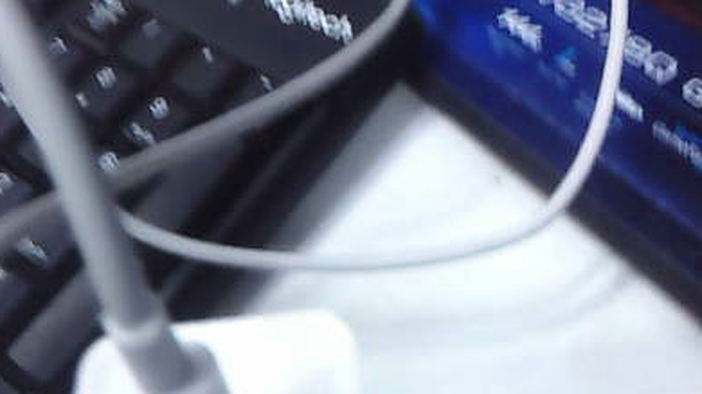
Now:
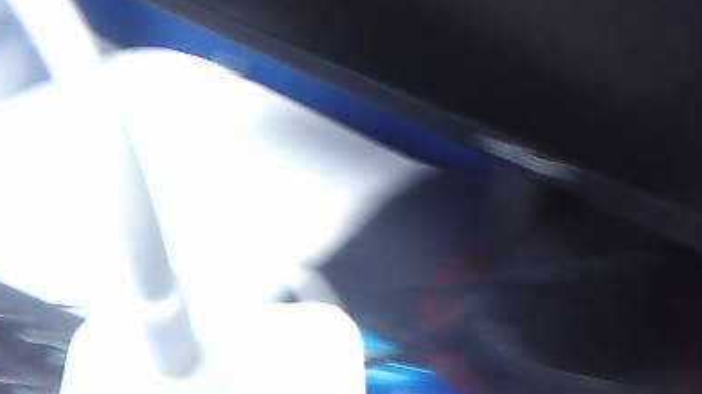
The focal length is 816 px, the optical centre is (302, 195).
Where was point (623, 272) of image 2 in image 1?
out of view
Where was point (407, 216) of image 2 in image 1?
out of view
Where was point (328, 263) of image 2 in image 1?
out of view
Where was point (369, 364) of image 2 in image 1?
out of view
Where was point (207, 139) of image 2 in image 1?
out of view
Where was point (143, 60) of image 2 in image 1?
out of view
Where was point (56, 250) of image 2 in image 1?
out of view
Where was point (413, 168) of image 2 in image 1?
out of view
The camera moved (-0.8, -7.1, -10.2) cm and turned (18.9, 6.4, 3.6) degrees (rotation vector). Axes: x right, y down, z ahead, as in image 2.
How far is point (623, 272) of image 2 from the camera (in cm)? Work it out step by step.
Same point in image 1: out of view, so can't triangulate
Estimated depth ≈ 32.5 cm
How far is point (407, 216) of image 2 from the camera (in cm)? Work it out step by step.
Same point in image 1: out of view, so can't triangulate
Estimated depth ≈ 46.1 cm
